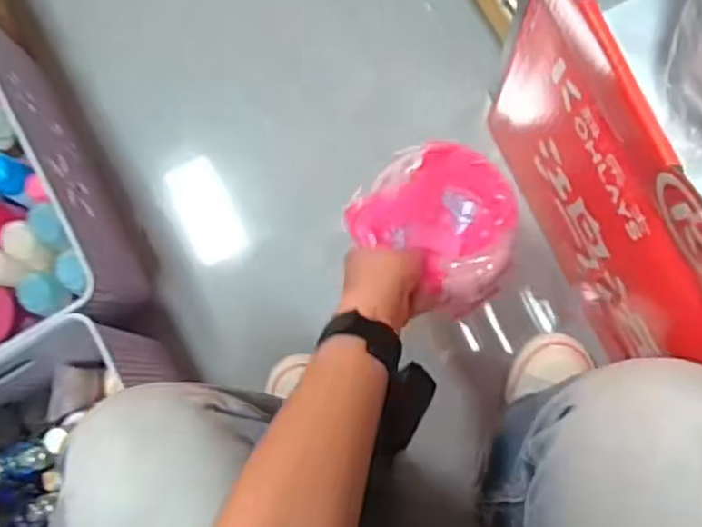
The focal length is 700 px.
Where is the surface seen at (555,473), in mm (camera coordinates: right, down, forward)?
(117, 121, 406)

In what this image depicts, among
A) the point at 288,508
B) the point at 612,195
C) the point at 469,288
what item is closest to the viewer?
the point at 288,508

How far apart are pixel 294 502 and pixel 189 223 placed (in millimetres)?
581

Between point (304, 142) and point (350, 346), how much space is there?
1.627 feet

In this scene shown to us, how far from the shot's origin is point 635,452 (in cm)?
35.1

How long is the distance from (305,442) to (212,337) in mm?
500

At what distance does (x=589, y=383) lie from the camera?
410 mm

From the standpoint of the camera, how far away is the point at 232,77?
0.908 metres

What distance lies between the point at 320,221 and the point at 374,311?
40.7cm

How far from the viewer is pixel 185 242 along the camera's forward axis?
88.2cm

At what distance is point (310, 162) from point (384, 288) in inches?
16.28

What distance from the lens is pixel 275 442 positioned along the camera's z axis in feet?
1.294

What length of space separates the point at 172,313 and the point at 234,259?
4.12 inches

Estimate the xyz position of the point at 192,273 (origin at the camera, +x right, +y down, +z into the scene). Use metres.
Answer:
(-0.199, 0.013, 0.876)

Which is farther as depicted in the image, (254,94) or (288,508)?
(254,94)

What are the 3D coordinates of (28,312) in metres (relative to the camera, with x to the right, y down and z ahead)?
(-0.331, 0.050, 0.713)

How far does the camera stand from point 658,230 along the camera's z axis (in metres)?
0.511

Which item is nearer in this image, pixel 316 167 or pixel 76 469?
pixel 76 469

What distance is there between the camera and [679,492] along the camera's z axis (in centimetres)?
34.2

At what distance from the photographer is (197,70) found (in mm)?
904

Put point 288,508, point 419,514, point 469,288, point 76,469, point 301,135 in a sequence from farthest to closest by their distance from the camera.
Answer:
point 301,135 > point 419,514 > point 469,288 > point 76,469 > point 288,508

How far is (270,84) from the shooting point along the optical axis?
0.908 meters

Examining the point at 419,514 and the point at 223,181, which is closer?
the point at 419,514
